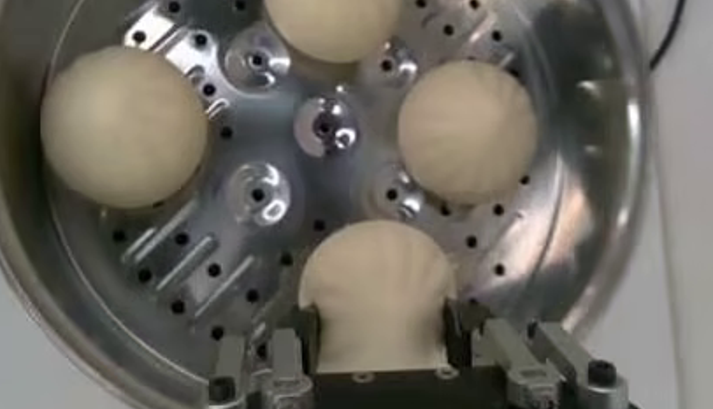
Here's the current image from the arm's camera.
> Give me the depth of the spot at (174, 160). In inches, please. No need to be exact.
11 in
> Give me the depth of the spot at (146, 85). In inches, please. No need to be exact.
10 in
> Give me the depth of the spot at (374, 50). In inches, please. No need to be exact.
13 in
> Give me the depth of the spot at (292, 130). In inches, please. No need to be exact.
12 in
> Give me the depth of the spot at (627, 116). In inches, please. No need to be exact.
11 in
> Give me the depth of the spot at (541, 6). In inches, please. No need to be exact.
12 in
